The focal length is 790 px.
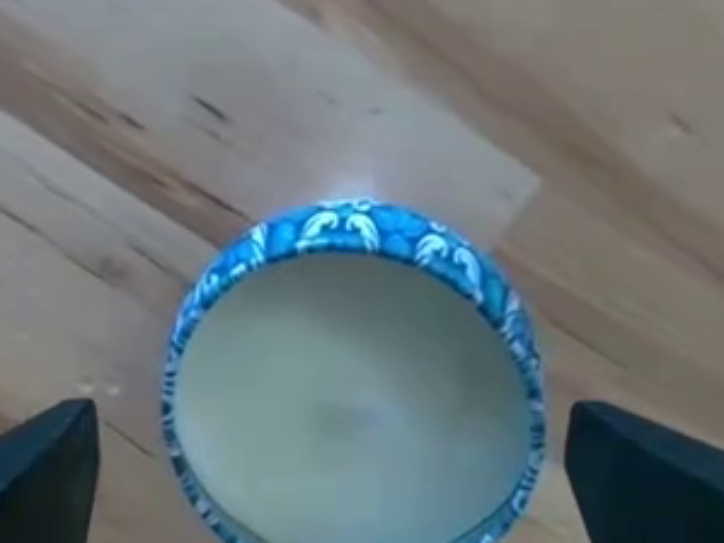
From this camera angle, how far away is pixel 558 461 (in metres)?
0.161

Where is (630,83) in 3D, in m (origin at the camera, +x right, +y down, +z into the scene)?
(0.046, -0.032, 0.143)

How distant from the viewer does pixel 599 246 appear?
15.0 centimetres

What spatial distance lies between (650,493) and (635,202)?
0.070 m

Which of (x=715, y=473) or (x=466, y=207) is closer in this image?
(x=715, y=473)

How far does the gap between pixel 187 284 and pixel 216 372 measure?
3.8 cm

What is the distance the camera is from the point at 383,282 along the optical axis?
11.6cm

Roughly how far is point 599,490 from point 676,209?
66mm

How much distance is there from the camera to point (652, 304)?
153mm

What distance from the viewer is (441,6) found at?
14.0 cm

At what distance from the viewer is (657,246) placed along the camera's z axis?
0.150 m

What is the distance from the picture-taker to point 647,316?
0.504 ft

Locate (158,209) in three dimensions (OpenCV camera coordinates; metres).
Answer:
(-0.040, -0.012, 0.150)

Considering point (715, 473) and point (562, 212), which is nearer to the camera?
point (715, 473)

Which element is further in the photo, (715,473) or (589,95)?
(589,95)

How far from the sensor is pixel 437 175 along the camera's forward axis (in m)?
0.148

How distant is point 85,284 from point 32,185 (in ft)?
0.073
